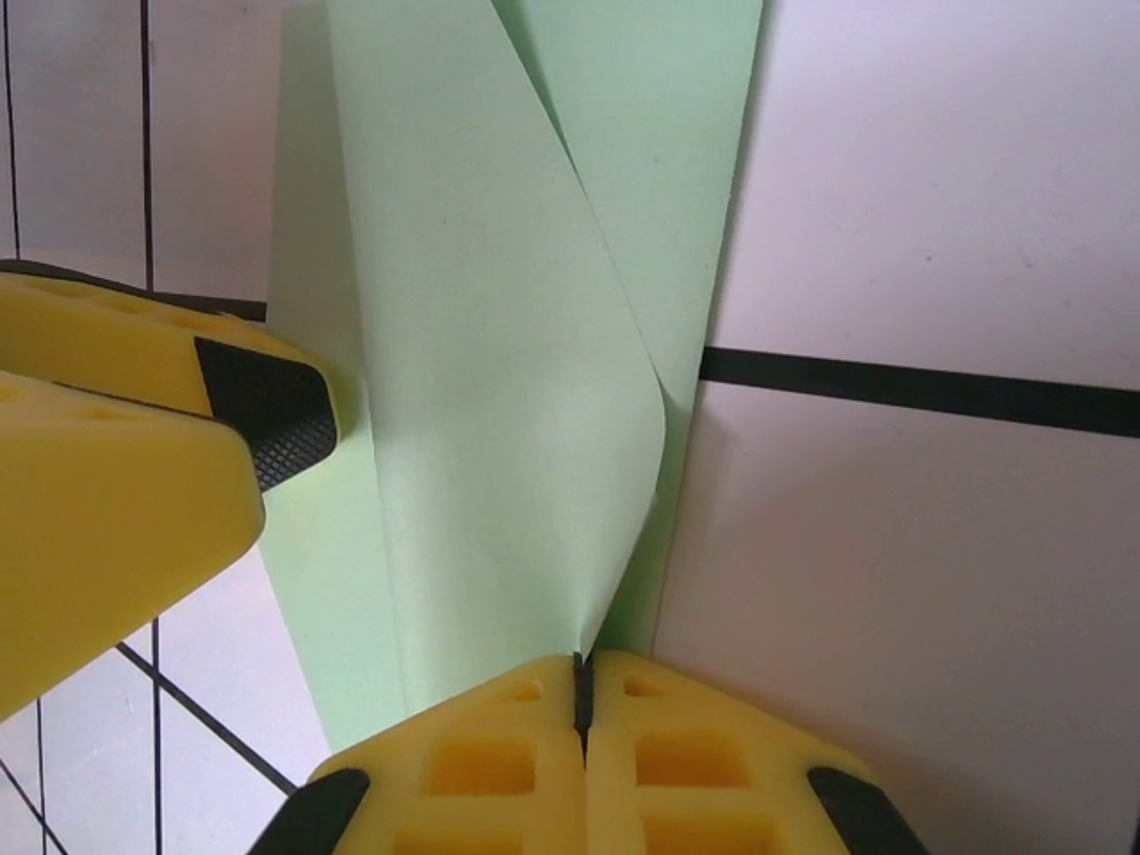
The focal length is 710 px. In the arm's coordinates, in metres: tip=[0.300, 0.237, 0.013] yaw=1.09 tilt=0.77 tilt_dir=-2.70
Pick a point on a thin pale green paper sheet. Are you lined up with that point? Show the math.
Thin pale green paper sheet: pixel (654, 168)
Going straight down, the gripper lands at: (600, 686)
Gap right in the picture: about 0.011 m
Gap up in the picture: about 0.067 m
Picture right, in the arm's axes = (cos(yaw), sin(yaw)) = (cos(1.09), sin(1.09)) = (0.462, 0.887)
Picture up, in the arm's axes = (-sin(yaw), cos(yaw)) = (-0.887, 0.462)
Move = gap right * picture right + gap up * picture up = 0.011 * (0.462, 0.887) + 0.067 * (-0.887, 0.462) = (-0.054, 0.041) m
Goal = tip + move = (0.300, 0.237) + (-0.054, 0.041) = (0.246, 0.278) m
Length of the move = sqrt((-0.054)^2 + 0.041^2) = 0.068 m
Lined up (within 0.02 m)? 0.068 >= 0.02, so no
